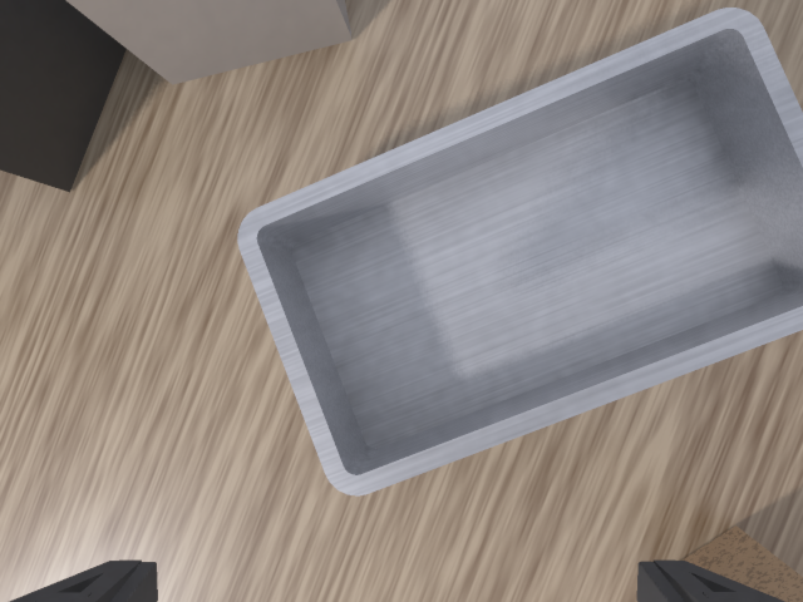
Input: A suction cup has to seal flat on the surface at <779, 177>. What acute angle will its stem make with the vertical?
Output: Roughly 90 degrees.
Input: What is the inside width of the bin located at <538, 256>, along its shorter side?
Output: Roughly 5.8 cm.
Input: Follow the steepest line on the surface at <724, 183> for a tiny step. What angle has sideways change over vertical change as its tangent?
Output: Roughly 90 degrees.
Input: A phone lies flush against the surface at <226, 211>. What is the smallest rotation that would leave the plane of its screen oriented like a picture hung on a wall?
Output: Roughly 90 degrees.
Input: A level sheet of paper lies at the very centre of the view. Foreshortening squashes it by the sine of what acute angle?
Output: Roughly 84 degrees.
